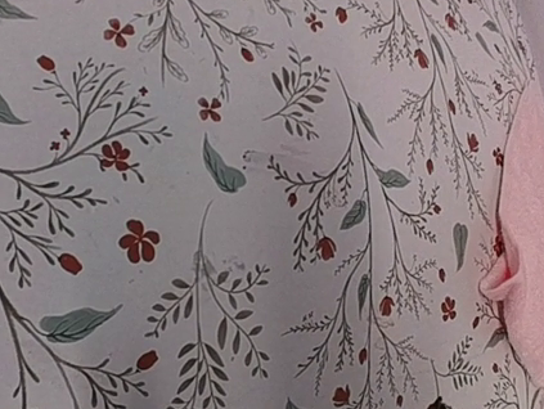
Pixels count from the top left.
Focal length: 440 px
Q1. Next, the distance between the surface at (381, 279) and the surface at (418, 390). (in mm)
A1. about 77 mm

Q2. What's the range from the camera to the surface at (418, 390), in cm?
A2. about 24 cm

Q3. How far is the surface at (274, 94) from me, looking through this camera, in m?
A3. about 0.21 m

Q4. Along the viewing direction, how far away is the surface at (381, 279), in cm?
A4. about 23 cm

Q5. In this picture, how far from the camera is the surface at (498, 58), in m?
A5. about 0.36 m

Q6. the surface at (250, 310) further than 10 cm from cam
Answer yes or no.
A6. yes

